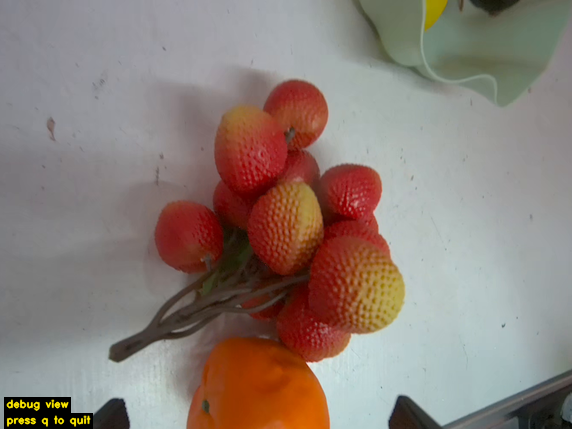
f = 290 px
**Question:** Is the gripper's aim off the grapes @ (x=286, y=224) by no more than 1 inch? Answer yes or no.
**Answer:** no

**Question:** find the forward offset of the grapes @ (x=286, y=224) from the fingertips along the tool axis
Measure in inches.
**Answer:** 2.2 inches

